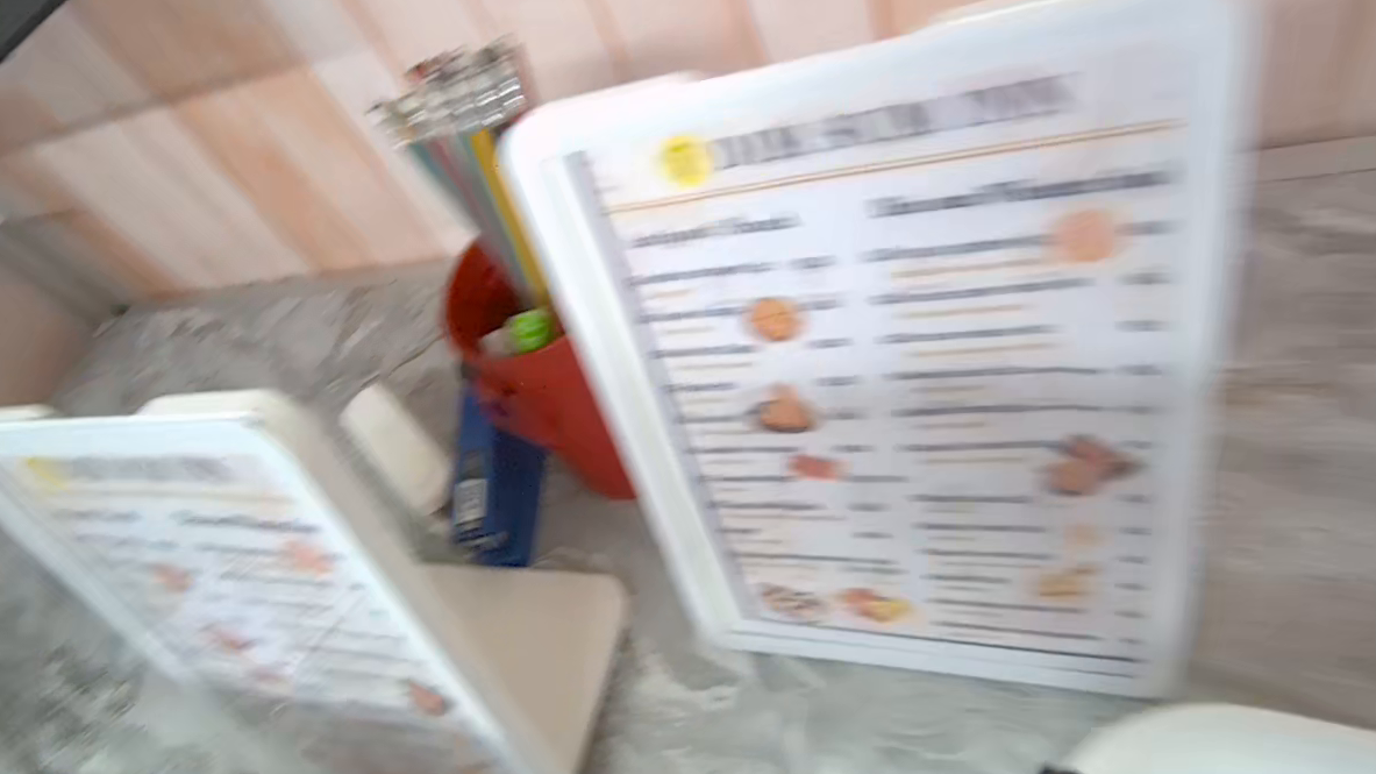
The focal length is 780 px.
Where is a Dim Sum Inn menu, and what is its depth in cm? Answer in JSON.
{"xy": [895, 254], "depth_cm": 20.2}
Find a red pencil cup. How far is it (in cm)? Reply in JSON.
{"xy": [537, 399], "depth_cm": 33.5}
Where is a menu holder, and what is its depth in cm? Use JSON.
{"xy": [414, 675], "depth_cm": 25.8}
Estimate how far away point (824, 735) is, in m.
0.304
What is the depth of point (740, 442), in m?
0.259
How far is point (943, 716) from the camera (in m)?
0.290
